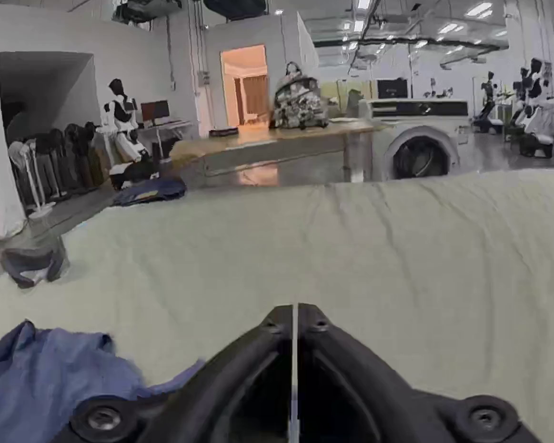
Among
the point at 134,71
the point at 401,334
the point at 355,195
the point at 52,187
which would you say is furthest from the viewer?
the point at 134,71

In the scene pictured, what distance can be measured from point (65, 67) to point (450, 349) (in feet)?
19.661

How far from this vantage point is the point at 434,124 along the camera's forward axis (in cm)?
122.6

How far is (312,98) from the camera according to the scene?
1176 millimetres

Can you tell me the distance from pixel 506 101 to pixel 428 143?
19.765ft

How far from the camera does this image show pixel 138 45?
4.468 metres

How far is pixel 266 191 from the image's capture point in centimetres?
90.5

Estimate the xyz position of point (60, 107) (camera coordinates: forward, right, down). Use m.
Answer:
(3.949, -4.365, -2.081)

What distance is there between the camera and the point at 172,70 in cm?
528.6

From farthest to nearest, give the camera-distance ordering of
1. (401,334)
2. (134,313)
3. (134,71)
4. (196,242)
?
(134,71), (196,242), (134,313), (401,334)

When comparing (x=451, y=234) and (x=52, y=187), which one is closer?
(x=451, y=234)

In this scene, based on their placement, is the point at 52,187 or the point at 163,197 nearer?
the point at 163,197

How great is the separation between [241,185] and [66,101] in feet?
17.491

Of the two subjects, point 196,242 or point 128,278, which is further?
point 196,242

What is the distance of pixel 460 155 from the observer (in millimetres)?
1274

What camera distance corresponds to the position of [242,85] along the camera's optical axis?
6392mm

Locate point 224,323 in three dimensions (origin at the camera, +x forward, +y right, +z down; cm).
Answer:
(37.8, -7.7, 15.0)

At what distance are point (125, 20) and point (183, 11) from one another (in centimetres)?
135.0

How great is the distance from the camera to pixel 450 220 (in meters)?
0.560

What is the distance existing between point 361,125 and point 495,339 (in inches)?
42.37

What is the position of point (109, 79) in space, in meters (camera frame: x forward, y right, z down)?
(3.946, -3.169, -2.514)

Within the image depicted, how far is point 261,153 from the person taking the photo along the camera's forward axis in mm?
1028

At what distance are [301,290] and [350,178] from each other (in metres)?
1.144
